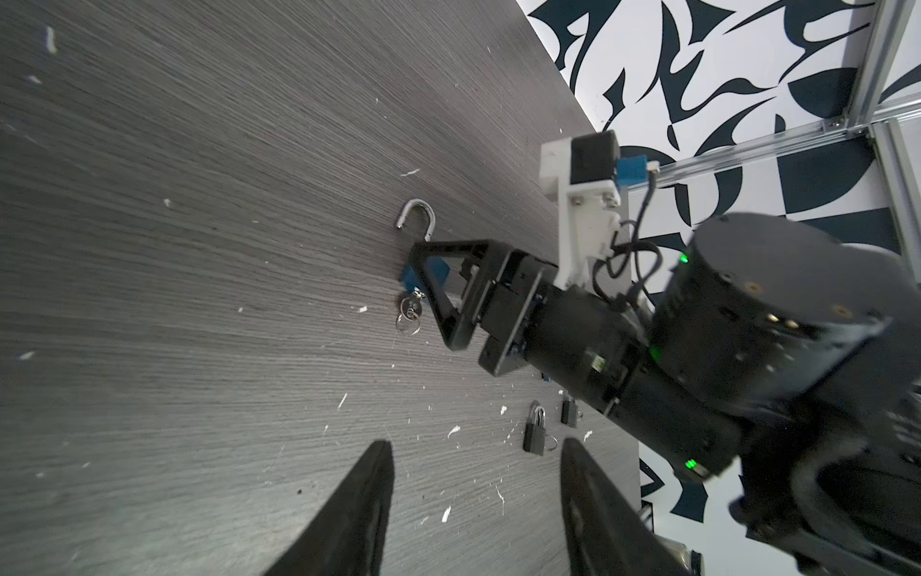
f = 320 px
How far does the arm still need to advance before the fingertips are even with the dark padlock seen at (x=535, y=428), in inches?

7.7 inches

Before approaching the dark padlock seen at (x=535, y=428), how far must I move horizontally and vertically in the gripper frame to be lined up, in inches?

right by 3.0 inches / down by 8.9 inches

